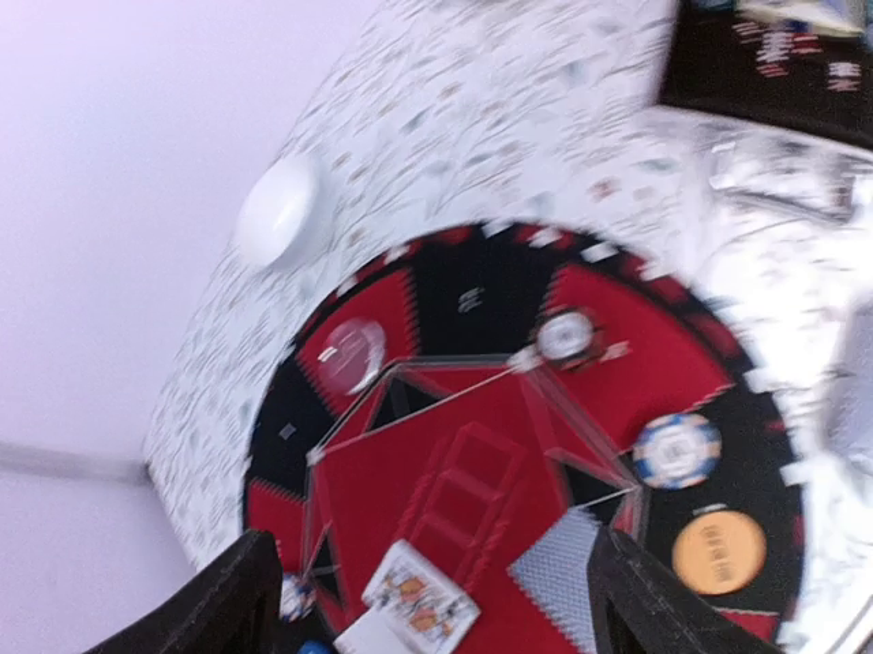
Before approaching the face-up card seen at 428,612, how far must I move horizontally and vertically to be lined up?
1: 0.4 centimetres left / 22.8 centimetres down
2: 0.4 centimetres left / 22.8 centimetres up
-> 1
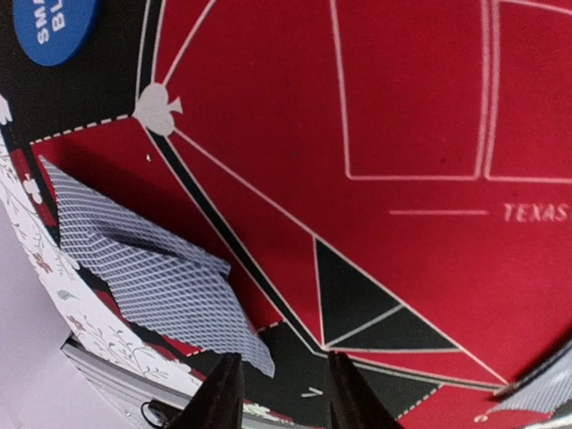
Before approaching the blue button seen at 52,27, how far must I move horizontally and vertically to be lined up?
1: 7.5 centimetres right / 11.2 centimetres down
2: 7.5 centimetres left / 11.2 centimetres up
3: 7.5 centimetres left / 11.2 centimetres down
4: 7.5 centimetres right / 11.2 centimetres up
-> 2
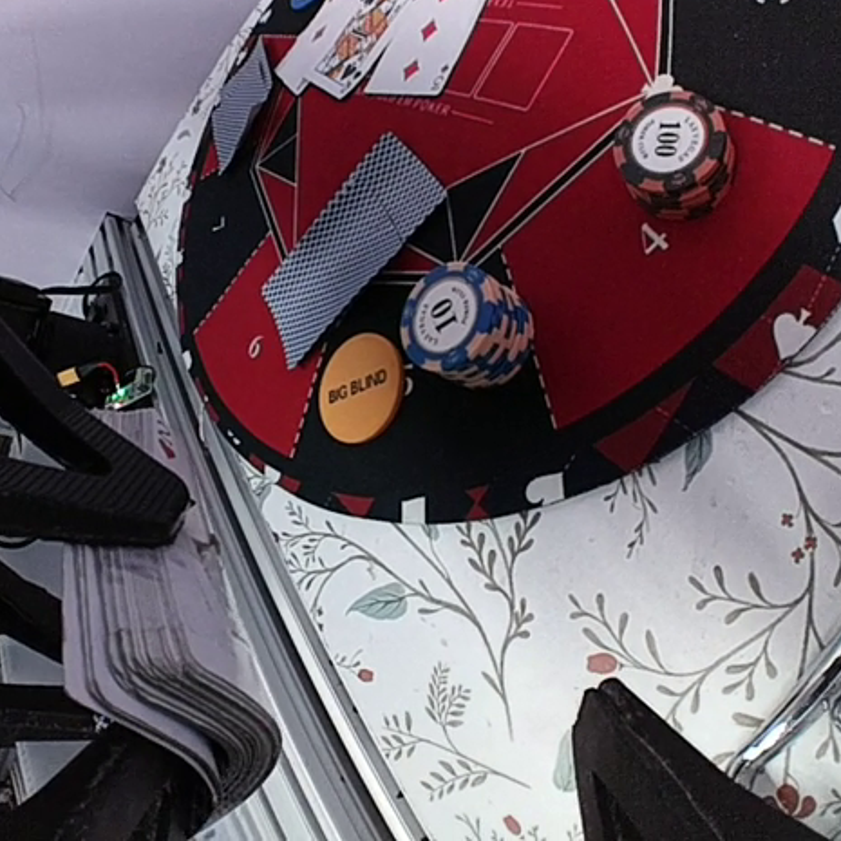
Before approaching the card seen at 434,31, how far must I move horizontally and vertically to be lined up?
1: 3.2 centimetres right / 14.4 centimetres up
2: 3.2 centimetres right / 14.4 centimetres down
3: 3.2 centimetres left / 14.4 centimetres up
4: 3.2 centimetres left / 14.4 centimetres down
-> 1
